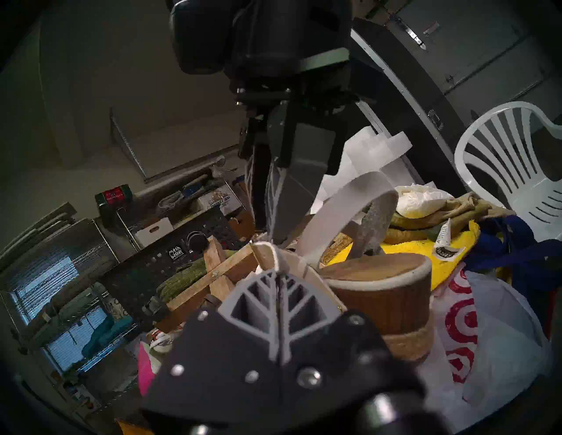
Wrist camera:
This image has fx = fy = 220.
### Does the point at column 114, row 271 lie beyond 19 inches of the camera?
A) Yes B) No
A

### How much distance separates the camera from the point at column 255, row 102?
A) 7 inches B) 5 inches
B

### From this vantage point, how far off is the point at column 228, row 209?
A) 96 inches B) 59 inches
A

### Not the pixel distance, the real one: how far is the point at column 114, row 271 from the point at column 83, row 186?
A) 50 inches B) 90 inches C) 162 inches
B

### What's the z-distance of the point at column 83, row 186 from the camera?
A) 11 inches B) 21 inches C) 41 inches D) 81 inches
D

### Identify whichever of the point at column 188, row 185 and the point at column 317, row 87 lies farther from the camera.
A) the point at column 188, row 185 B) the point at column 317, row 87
A

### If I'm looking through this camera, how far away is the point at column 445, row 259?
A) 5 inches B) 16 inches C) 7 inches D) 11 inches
C

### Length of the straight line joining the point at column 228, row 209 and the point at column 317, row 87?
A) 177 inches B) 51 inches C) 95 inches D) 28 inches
C

